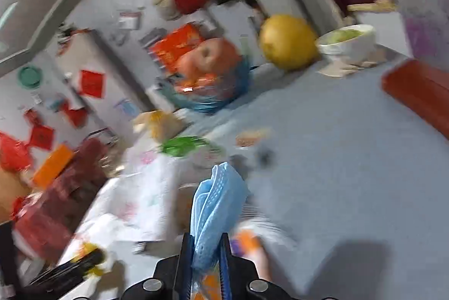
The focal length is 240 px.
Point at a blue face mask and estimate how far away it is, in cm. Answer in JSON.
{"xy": [220, 197], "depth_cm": 12.6}
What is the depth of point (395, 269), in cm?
10.1
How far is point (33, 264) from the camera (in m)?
1.530
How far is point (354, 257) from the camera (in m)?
0.126
